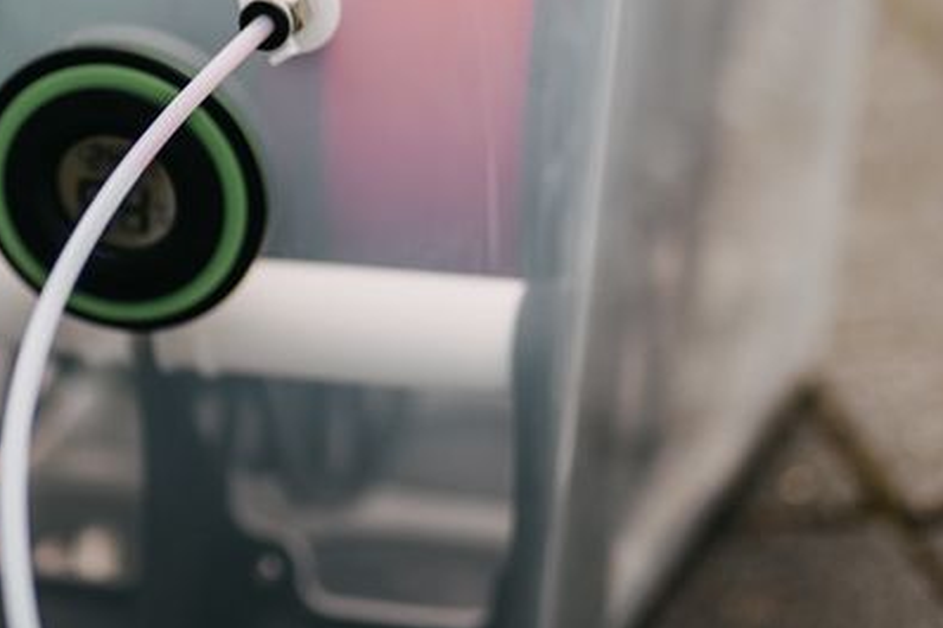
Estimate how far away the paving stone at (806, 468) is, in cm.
125.7
